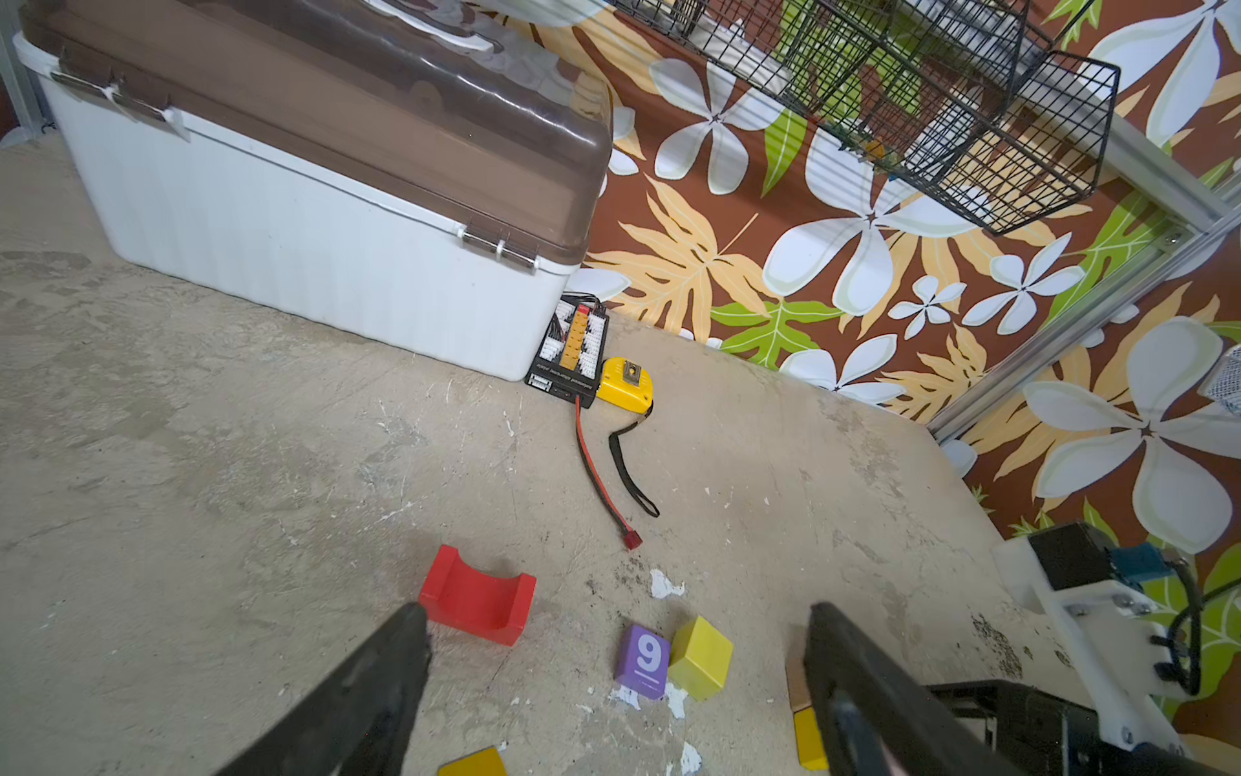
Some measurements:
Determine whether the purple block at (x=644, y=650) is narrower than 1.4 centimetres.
no

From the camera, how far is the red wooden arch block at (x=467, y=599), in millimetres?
256 millimetres

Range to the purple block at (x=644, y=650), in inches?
11 inches

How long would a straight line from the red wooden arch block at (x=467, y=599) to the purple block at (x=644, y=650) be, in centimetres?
11 centimetres

